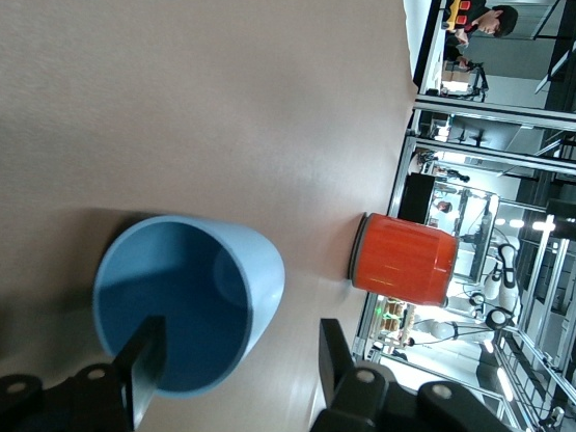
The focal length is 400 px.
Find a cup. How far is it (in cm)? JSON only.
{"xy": [186, 302], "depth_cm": 24.1}
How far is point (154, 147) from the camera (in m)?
0.203
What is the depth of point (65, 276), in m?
0.168
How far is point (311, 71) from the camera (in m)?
0.394
